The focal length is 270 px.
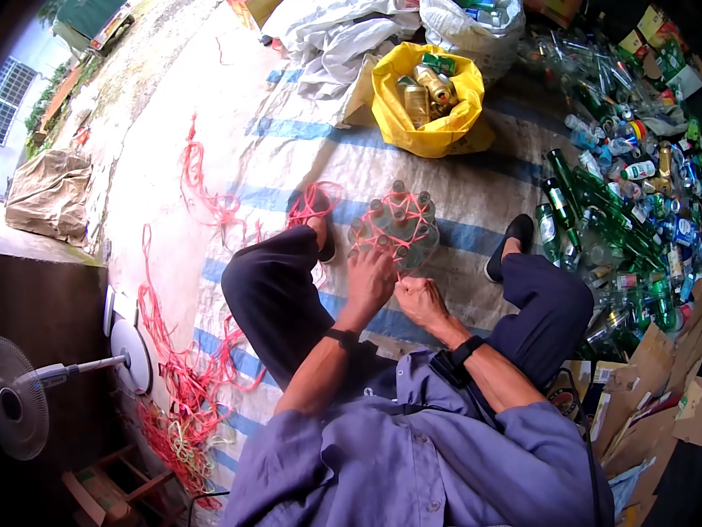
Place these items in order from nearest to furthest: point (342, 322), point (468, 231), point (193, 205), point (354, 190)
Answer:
point (342, 322) → point (468, 231) → point (354, 190) → point (193, 205)

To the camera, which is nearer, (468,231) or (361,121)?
(468,231)

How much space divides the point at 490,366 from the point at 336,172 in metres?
0.755

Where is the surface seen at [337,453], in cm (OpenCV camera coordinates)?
(-1.7, 19.1, 22.4)

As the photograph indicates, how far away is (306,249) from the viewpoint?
1.994ft

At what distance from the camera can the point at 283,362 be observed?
16.81 inches

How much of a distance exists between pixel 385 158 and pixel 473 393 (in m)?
0.756

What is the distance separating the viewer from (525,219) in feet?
2.461

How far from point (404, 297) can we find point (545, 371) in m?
0.287

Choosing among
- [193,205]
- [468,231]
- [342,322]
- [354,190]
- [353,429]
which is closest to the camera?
[353,429]

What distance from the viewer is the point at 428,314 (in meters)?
0.440

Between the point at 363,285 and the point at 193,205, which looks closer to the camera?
the point at 363,285

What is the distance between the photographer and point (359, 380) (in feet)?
1.453

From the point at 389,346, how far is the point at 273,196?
2.144 ft

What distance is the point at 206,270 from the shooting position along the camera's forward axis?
940 millimetres

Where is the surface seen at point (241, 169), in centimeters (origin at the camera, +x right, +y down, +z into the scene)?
(-43.4, -36.9, 96.0)

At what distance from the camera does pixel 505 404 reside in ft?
1.036

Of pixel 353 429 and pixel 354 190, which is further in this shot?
pixel 354 190

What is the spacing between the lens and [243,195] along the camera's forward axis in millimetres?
945

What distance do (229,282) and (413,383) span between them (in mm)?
347

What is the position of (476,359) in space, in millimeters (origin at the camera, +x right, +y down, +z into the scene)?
(192, 149, 368)

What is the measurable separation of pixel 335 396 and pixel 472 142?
2.716ft

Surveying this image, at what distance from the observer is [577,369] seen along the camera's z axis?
0.565 m
